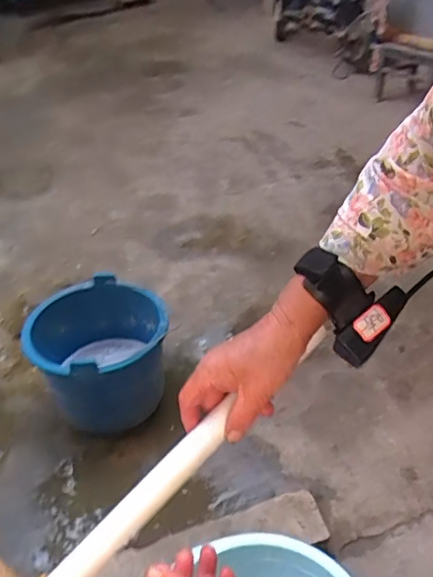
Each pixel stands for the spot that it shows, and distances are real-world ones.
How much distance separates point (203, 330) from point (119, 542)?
130.3cm

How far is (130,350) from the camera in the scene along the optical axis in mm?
1546

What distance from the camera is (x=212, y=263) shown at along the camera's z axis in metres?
1.996

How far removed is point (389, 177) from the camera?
0.405 m

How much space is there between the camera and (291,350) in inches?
16.33

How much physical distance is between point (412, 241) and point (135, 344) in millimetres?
1227

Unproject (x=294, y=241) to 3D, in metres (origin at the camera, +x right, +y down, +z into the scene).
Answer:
(0.317, -0.192, 2.168)

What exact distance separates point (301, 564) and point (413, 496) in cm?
35.4

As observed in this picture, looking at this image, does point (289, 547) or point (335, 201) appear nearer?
point (289, 547)

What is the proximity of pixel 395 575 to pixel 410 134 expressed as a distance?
37.29 inches

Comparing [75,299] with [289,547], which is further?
[75,299]

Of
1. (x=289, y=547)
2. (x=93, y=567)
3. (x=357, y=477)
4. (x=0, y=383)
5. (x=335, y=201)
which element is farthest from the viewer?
(x=335, y=201)

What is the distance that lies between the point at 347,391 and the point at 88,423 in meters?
0.684

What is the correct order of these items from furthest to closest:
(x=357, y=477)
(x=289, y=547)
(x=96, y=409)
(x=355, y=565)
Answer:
1. (x=96, y=409)
2. (x=357, y=477)
3. (x=355, y=565)
4. (x=289, y=547)

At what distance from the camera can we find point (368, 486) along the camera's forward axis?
3.912 feet

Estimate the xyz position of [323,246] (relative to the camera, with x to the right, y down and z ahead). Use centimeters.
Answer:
(8.6, -3.4, 42.6)

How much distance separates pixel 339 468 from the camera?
1234mm

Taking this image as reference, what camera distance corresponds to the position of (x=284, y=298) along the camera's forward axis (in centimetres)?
42.2

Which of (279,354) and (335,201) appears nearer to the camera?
(279,354)

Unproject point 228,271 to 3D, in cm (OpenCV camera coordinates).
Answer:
(4.3, -6.1, 195.1)

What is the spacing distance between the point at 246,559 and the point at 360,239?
30.21 inches

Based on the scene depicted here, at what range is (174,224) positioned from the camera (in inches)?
90.54

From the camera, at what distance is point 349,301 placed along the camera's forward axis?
42.8 centimetres
